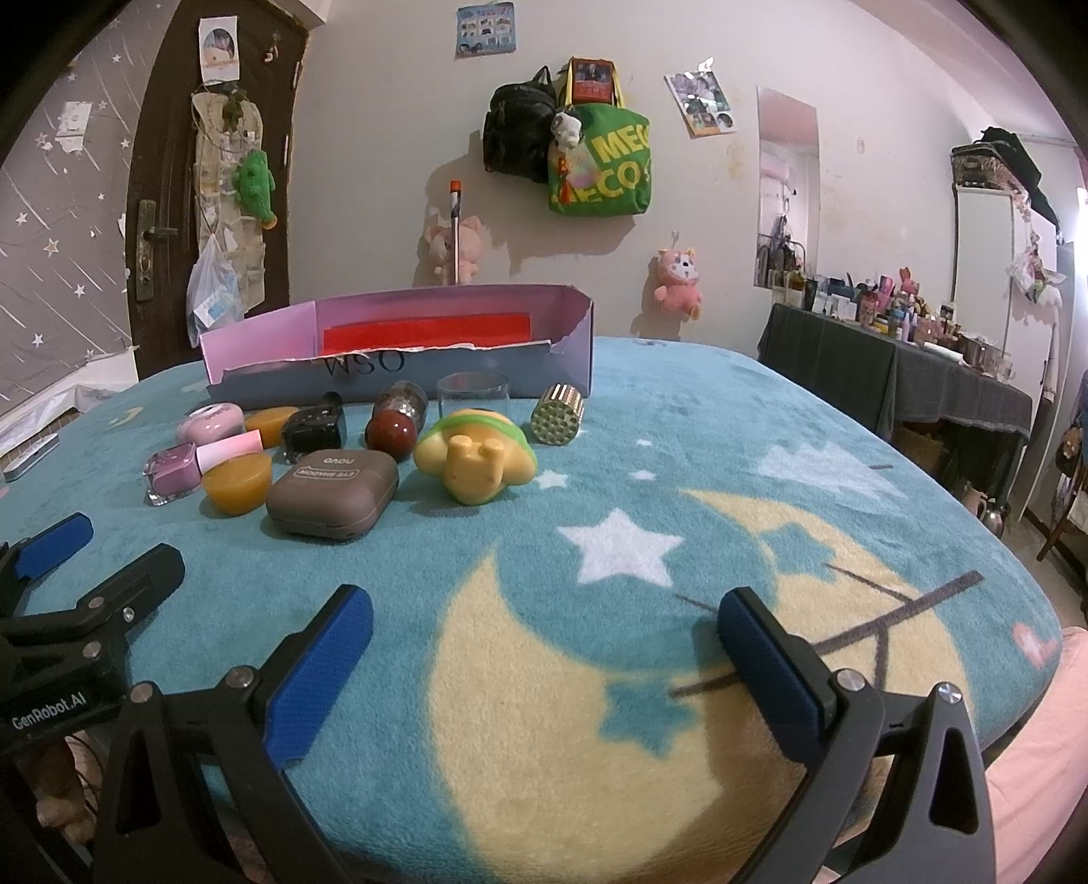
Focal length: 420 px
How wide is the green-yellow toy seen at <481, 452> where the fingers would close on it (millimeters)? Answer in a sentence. The estimated width of the green-yellow toy seen at <481, 452> is 38 millimeters.
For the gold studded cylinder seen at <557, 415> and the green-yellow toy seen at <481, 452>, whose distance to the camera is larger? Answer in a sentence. Seen from the camera, of the gold studded cylinder seen at <557, 415> and the green-yellow toy seen at <481, 452> the further one is the gold studded cylinder.
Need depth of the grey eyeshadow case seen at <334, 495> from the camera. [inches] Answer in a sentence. The z-distance from the camera to the grey eyeshadow case seen at <334, 495> is 5.4 inches.
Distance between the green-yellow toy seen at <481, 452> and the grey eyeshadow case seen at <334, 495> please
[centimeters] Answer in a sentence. From the green-yellow toy seen at <481, 452> to the grey eyeshadow case seen at <334, 495> it is 5.6 centimeters.
